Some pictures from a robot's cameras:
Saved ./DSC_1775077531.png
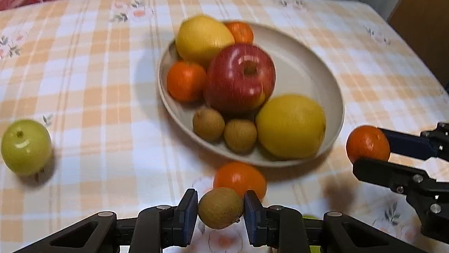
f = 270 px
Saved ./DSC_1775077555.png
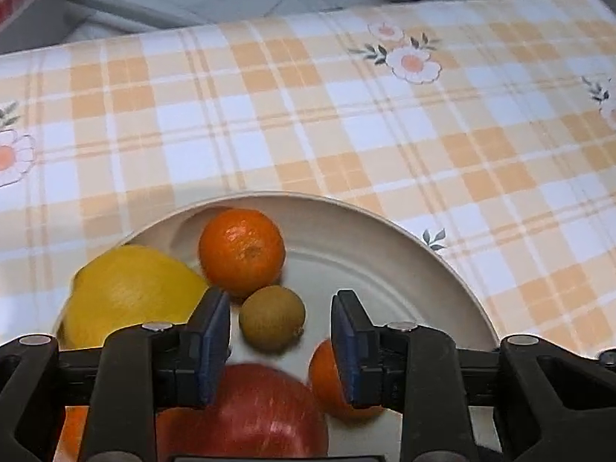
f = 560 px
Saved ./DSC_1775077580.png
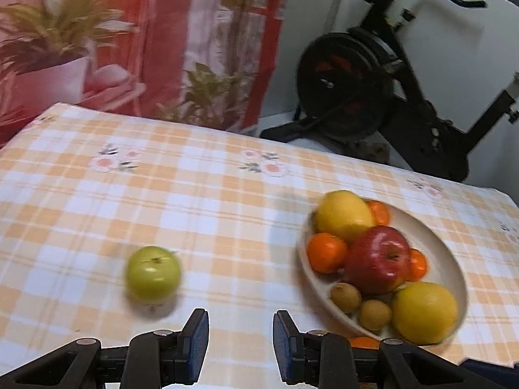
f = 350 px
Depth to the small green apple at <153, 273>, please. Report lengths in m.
Approx. 0.255 metres.
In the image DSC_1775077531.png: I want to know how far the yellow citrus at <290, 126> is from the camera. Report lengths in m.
Approx. 0.202 metres.
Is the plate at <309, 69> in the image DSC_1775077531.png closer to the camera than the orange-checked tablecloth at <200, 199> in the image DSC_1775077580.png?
Yes.
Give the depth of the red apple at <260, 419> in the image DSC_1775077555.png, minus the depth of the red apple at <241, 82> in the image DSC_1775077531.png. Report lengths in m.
-0.049 metres.
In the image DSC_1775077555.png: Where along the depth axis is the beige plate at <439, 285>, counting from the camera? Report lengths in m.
Approx. 0.249 metres.
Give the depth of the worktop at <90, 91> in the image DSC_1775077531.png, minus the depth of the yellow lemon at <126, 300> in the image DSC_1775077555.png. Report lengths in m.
0.060 metres.
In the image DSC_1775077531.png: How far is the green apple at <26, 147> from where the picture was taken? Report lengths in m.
Approx. 0.168 metres.
